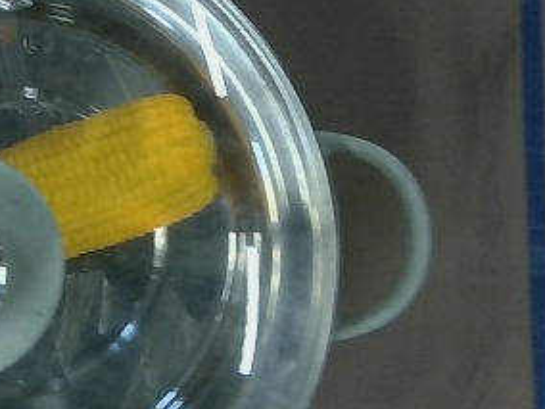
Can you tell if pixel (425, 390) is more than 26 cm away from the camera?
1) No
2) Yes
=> 2
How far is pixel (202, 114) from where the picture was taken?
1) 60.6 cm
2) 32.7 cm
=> 2
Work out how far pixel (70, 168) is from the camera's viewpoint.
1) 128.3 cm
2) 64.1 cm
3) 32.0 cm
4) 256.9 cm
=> 3
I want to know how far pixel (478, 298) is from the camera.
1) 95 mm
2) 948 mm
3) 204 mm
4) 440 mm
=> 4
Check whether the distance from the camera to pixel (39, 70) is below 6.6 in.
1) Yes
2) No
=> 2
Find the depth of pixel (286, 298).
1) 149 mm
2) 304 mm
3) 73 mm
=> 2
